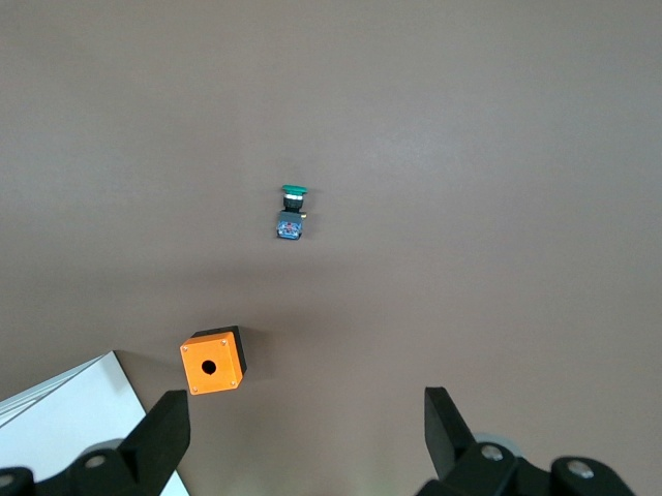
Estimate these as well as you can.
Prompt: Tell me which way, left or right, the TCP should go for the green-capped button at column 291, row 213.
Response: Left.

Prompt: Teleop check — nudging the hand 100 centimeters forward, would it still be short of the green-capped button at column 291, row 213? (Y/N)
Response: N.

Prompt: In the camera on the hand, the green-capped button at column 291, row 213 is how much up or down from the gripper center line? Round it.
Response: 6 centimeters up.

